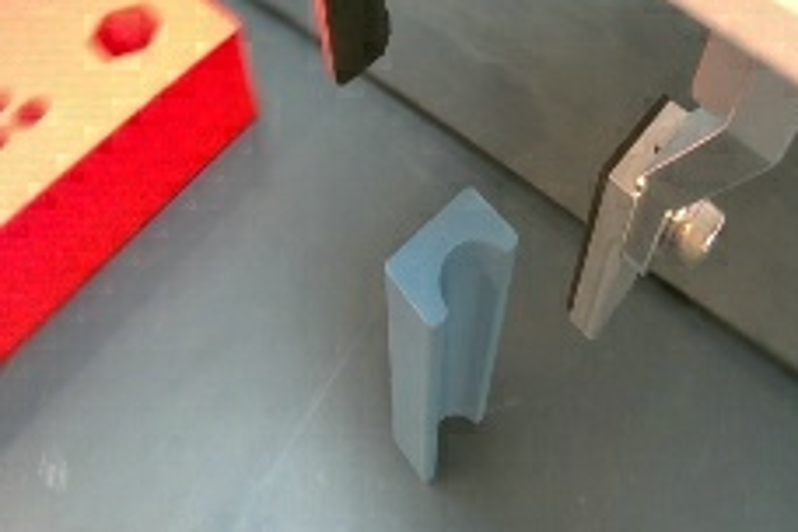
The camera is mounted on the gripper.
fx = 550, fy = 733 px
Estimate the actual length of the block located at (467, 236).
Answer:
10.3 centimeters
